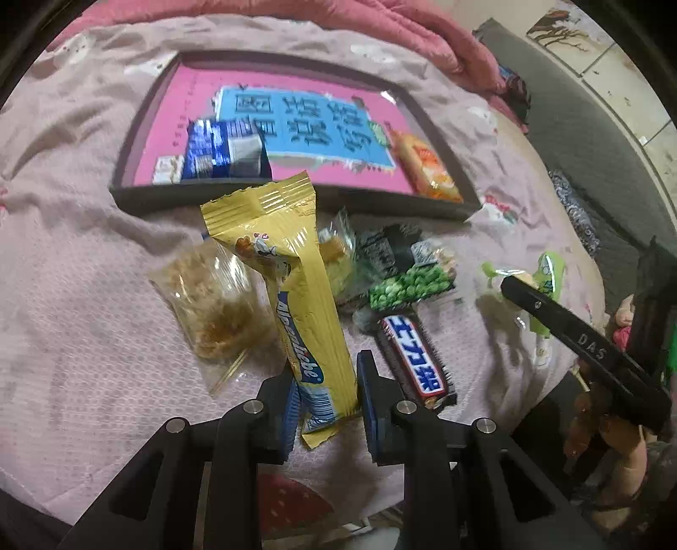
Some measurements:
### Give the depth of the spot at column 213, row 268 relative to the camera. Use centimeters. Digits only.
11.3

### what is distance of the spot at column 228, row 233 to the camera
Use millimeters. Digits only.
74

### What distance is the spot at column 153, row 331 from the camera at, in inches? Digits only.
4.3

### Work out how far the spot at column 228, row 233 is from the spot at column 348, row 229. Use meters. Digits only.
0.076

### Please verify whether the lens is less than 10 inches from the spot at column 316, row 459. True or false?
True.

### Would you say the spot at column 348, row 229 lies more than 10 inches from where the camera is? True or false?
False.

